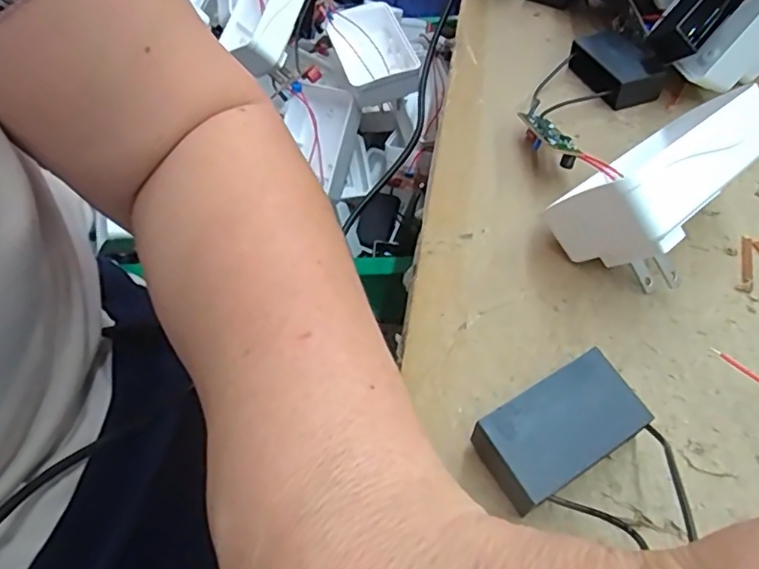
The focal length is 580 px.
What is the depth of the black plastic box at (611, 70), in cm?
31.9
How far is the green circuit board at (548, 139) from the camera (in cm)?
27.6
